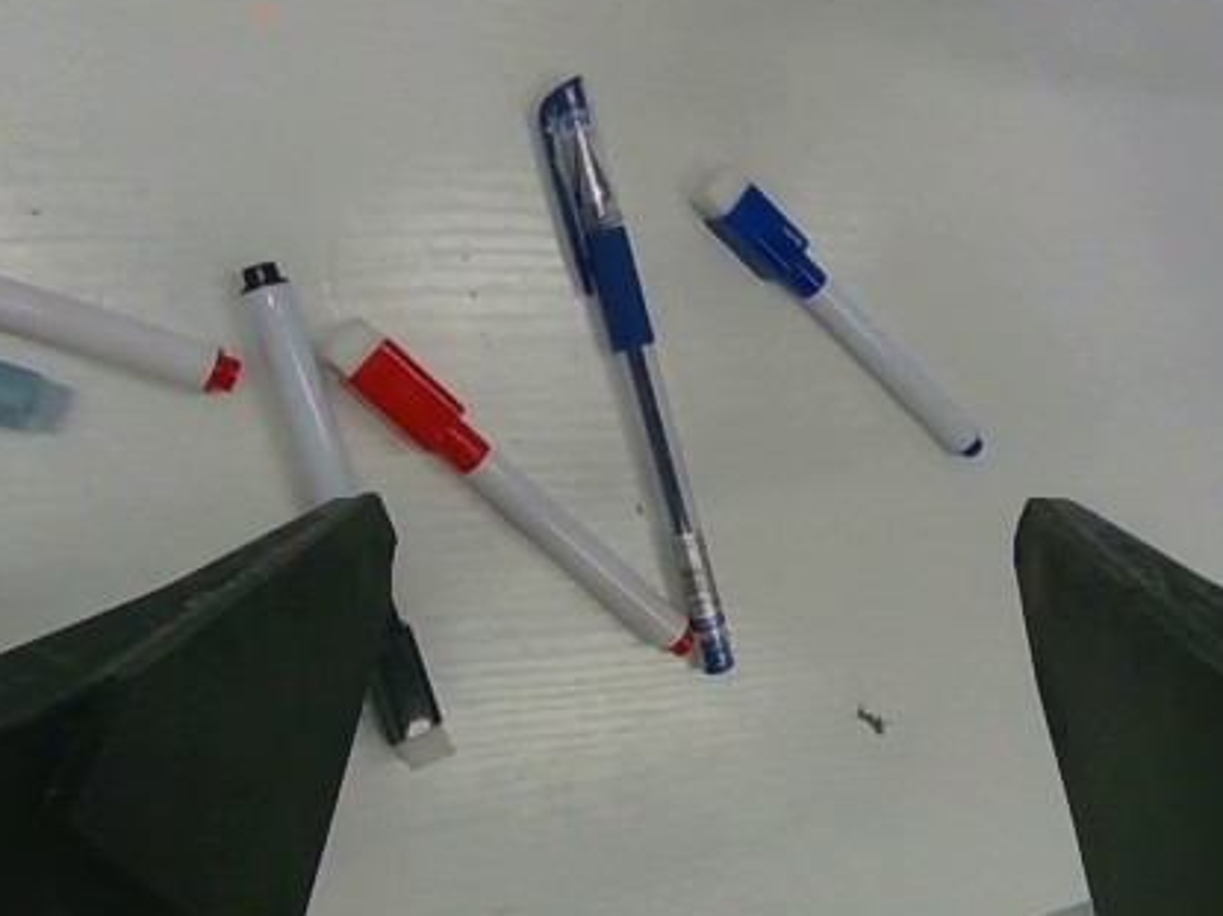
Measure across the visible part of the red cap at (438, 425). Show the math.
Actual span ≈ 3.3 cm
Opposite edges: (366, 359), (479, 462)
Span in the image = sqrt((479 - 366)^2 + (462 - 359)^2) = 153 px
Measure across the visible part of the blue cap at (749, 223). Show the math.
Actual span ≈ 4.0 cm
Opposite edges: (708, 181), (816, 290)
Span in the image = sqrt((816 - 708)^2 + (290 - 181)^2) = 153 px
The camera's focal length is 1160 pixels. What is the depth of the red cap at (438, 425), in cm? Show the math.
Distance = focal length * actual span / span in the image = 1160 * 3.3 / 153 = 25.0 cm
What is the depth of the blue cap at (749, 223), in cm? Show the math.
Distance = focal length * actual span / span in the image = 1160 * 4.0 / 153 = 30.3 cm
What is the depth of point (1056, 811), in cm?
35.2
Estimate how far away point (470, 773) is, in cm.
26.0
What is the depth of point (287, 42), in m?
0.24
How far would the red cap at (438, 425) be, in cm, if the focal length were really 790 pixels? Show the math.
Distance = focal length * actual span / span in the image = 790 * 3.3 / 153 = 17.0 cm
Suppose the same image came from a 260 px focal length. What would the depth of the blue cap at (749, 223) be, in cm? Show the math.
Distance = focal length * actual span / span in the image = 260 * 4.0 / 153 = 6.8 cm
